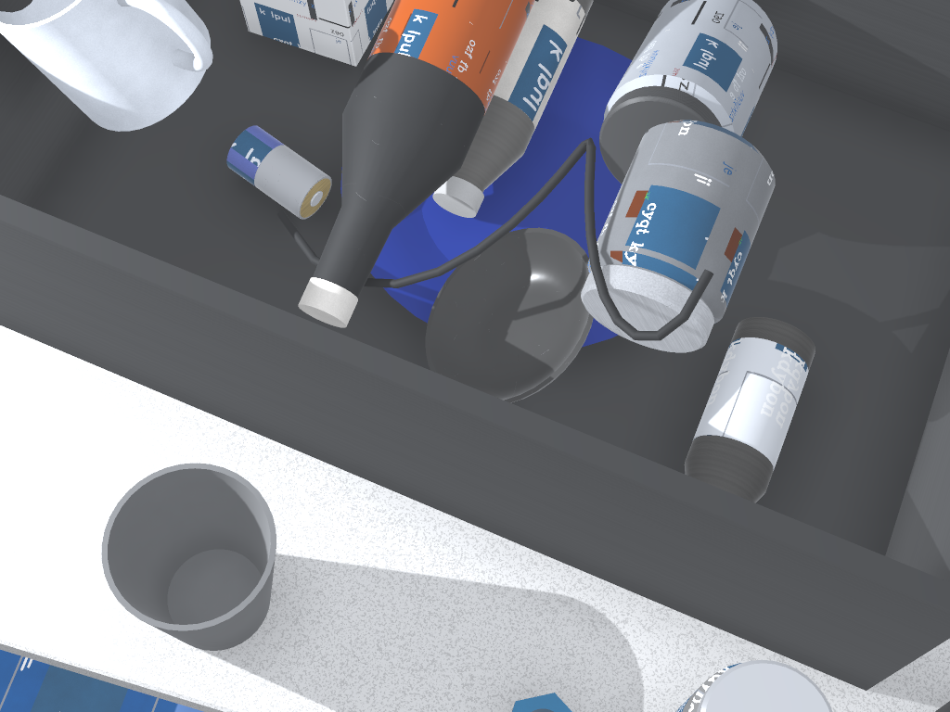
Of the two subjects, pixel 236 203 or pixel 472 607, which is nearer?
pixel 472 607

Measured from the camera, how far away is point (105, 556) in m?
0.693

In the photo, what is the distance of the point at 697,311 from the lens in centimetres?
71.9

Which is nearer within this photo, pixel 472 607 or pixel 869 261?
pixel 472 607

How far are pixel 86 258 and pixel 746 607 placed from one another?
39.3 centimetres

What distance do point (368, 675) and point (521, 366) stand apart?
19.7 cm

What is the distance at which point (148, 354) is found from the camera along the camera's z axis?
0.789 metres

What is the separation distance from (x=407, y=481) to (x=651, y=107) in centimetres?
25.8

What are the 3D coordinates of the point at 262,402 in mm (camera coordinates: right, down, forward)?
(-120, 27, 781)

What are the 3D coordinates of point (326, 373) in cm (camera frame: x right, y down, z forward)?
(-7.5, 0.9, 69.8)

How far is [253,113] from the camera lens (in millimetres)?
927

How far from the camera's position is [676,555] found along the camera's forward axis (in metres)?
0.721

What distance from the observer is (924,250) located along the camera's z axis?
0.904 m

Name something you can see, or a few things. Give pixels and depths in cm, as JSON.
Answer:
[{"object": "bottle", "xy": [516, 102], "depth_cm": 86.6}, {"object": "mug", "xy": [115, 55], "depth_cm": 75.4}]

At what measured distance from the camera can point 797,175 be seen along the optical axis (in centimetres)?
92.4

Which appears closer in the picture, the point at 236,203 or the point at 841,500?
the point at 841,500

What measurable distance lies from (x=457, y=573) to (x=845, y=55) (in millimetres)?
432

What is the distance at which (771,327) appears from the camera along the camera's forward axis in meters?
0.822
